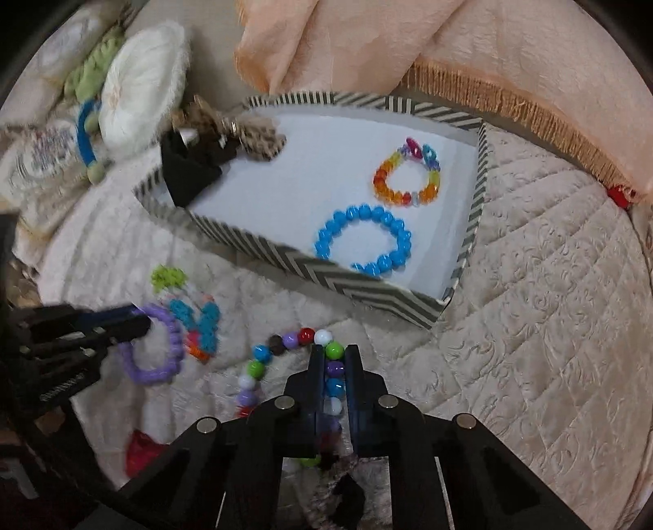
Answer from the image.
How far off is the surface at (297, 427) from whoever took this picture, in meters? 0.071 m
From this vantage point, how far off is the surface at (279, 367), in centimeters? 13.3 cm
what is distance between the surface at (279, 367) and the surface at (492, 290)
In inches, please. 5.4 in
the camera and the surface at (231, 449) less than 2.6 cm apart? no
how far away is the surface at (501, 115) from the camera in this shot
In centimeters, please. 21.8 cm
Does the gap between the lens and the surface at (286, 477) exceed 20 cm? no
